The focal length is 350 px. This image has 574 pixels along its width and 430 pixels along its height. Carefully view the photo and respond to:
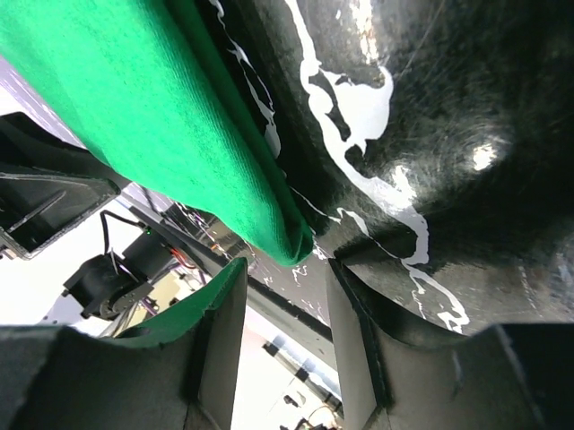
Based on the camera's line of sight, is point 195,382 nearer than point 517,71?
No

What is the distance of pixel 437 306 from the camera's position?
117mm

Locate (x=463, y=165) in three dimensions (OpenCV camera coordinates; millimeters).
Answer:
(32, -10, 65)

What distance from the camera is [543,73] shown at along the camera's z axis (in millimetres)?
45

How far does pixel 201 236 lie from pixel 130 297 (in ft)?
0.791

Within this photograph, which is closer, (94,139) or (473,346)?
(473,346)

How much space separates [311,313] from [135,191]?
298 millimetres

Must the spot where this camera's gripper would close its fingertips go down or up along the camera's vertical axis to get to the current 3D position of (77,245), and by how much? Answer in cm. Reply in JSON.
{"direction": "down", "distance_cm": 4.3}

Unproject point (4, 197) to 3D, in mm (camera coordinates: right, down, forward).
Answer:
(-206, -15, 250)

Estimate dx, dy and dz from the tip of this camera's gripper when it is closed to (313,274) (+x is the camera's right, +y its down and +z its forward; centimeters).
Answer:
(1.4, 1.0, 3.8)

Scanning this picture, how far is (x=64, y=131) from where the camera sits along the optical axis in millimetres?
452

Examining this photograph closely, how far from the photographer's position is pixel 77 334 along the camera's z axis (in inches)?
1.48

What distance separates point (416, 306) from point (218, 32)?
0.360 ft

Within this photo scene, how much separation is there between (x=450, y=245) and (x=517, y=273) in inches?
0.61

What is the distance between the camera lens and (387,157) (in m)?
0.078

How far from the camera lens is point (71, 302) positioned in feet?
1.569

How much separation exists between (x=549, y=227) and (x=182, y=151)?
0.356 ft

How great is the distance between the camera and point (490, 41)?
4.7 centimetres

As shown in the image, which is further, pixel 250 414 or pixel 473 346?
pixel 250 414

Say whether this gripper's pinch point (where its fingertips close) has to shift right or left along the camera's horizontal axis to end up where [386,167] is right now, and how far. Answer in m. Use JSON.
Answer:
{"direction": "right", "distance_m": 0.024}

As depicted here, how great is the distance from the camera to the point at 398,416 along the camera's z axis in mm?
63

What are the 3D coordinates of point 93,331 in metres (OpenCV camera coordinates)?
(-0.279, 0.159, 0.494)

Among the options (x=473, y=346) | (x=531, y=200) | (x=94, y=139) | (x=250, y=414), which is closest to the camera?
(x=473, y=346)

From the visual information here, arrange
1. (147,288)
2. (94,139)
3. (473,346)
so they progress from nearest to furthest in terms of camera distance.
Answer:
1. (473,346)
2. (94,139)
3. (147,288)

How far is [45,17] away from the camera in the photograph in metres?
0.117

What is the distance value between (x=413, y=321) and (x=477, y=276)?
2.3 centimetres

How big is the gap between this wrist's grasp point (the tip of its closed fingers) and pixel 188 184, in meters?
0.056
